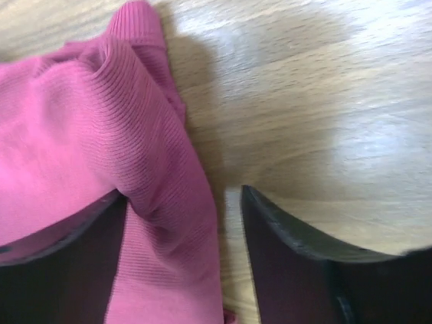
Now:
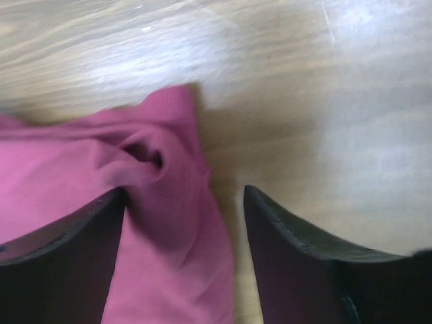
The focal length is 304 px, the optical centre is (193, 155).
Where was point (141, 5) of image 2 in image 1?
out of view
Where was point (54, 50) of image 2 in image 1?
out of view
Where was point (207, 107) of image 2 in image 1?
[175, 39]
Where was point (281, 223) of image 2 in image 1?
on the gripper
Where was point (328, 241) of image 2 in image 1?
on the gripper
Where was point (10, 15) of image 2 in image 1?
out of view
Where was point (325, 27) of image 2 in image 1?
out of view
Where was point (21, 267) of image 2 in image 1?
on the gripper
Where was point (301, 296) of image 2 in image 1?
on the gripper
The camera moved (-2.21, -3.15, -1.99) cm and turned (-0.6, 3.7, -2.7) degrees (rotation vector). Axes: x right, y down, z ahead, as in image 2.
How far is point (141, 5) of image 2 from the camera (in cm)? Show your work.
In image 1: out of view, so can't triangulate
Depth by eye ≈ 15.3 cm
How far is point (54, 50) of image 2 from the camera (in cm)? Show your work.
In image 1: out of view, so can't triangulate
Depth by eye ≈ 17.5 cm
